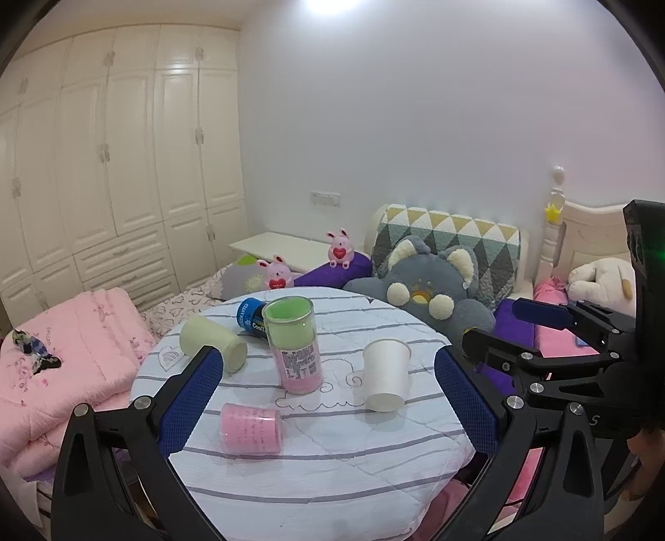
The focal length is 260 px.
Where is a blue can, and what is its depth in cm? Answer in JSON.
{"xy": [249, 318], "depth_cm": 44.6}
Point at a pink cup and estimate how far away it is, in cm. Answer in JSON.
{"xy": [252, 429], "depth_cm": 23.7}
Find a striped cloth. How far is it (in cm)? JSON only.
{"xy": [316, 466], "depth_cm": 23.0}
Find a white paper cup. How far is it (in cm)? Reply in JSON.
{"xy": [385, 375], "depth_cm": 30.0}
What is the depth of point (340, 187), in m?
1.463
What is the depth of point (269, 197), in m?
1.911
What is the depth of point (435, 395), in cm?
31.0
